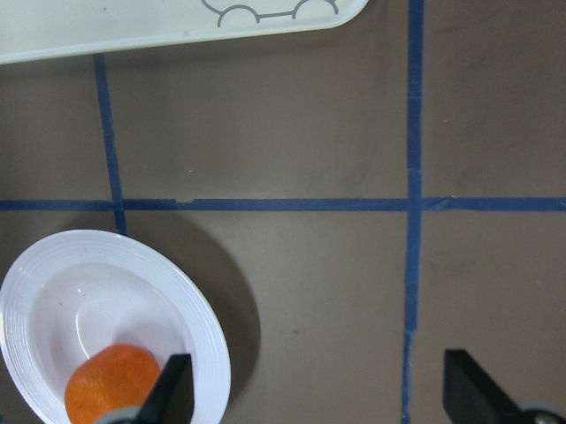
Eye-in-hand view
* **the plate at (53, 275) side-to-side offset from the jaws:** left: 21.1 centimeters
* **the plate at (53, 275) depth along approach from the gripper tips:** 19.0 centimeters
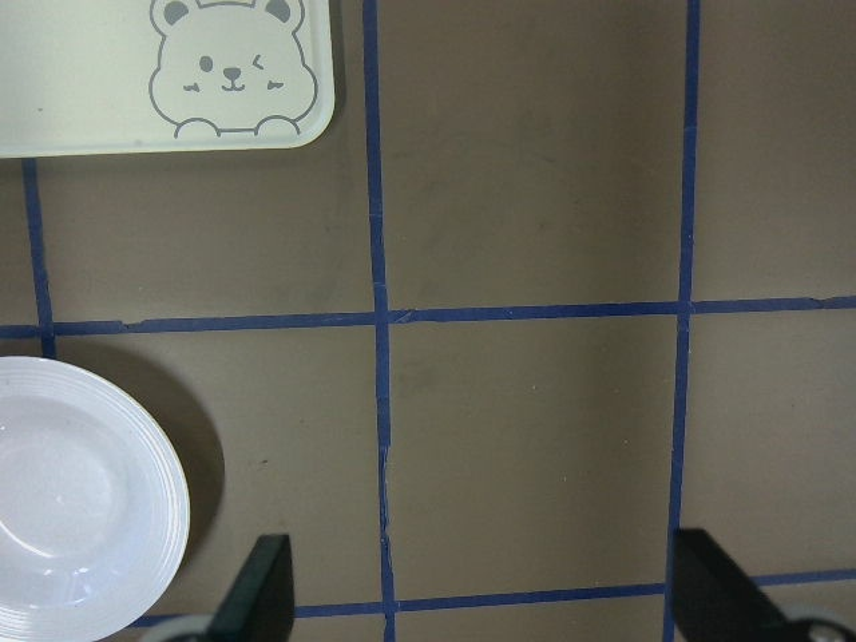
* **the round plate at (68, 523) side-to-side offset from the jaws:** left: 29.2 centimeters
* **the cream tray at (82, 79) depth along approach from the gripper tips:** 29.3 centimeters
